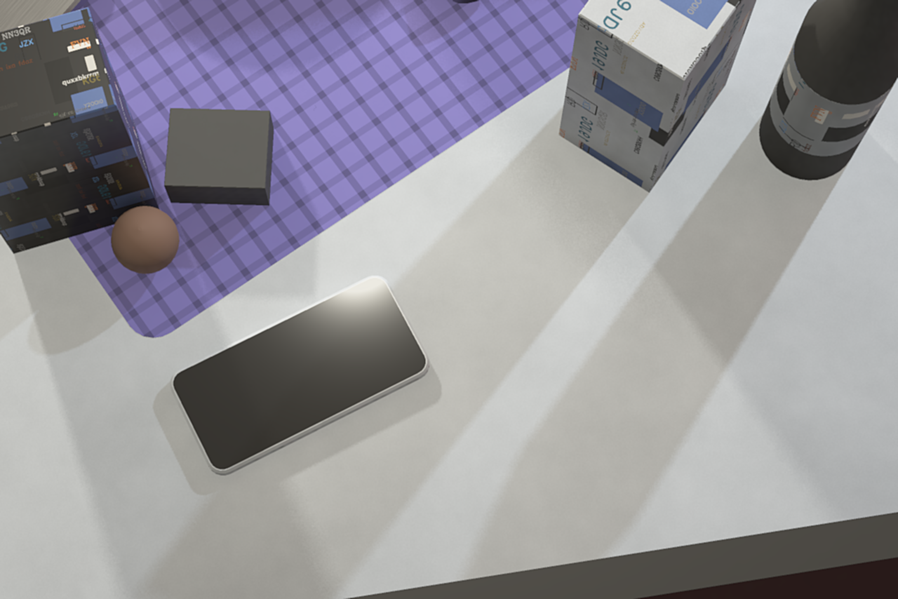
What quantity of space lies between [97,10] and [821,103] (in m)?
0.45

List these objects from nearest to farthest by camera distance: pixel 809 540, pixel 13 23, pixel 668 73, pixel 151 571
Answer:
pixel 809 540 → pixel 668 73 → pixel 151 571 → pixel 13 23

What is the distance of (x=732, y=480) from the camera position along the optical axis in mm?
1064

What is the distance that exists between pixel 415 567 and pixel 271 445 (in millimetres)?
109

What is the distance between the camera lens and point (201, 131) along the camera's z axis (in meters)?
1.09

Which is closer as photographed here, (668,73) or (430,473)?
(668,73)

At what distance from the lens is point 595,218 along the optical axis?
3.646ft

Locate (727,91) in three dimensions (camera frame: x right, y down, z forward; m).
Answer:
(0.172, -0.128, 1.137)

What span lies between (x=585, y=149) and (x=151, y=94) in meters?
0.27

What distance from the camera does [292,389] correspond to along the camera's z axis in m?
1.07

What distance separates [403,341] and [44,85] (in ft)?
0.85

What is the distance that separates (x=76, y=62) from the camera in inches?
37.95

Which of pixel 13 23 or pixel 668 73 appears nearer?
pixel 668 73

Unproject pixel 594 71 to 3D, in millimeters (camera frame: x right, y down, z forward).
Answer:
(80, -126, 1016)

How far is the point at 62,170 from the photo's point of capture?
101.2 centimetres

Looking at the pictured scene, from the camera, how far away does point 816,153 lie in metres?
1.08

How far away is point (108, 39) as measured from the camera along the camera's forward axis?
3.754 ft
